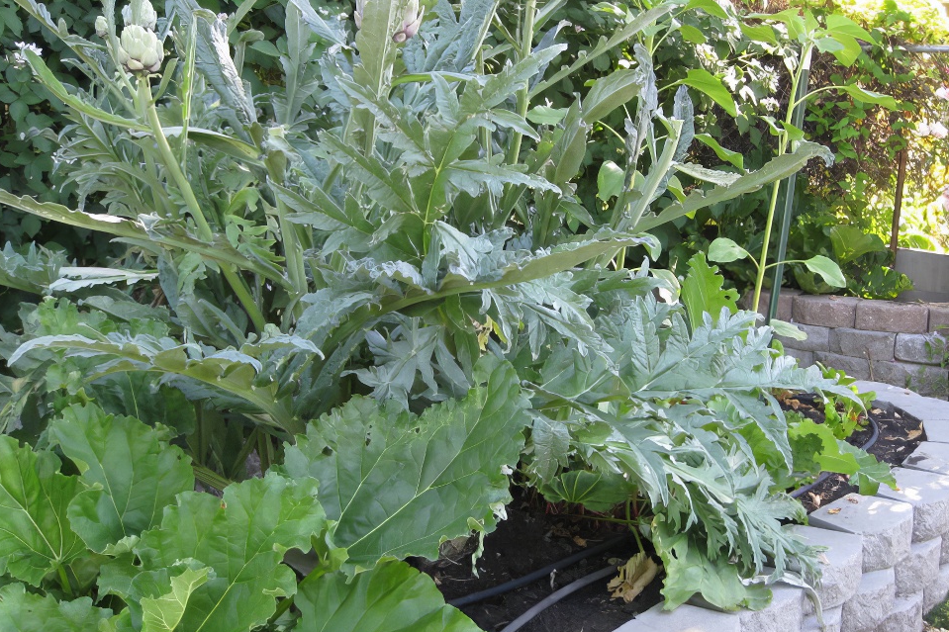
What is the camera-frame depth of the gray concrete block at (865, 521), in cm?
204.5
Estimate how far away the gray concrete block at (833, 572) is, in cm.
186.4
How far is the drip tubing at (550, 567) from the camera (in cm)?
168.5
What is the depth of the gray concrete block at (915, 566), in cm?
219.9
